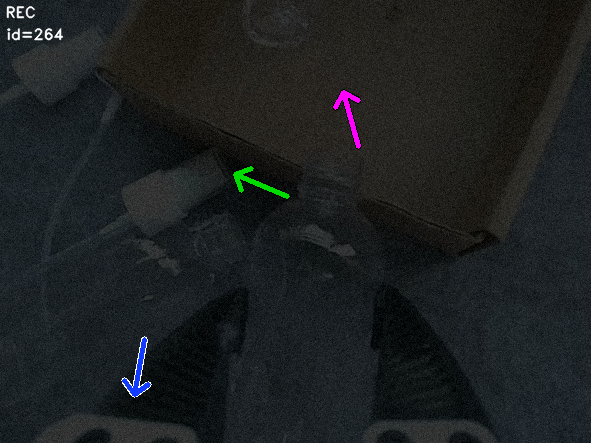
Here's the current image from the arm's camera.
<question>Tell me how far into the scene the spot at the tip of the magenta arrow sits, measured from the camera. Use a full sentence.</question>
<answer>The spot at the tip of the magenta arrow is at a depth of 182 millimeters.</answer>
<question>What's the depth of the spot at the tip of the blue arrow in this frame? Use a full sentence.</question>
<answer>The spot at the tip of the blue arrow sits 81 millimeters from the camera.</answer>
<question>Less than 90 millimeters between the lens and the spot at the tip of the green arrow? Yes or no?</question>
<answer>No</answer>
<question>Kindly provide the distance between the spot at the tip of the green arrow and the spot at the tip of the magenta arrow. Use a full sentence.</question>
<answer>Going straight from the spot at the tip of the green arrow to the spot at the tip of the magenta arrow covers 59 millimeters.</answer>
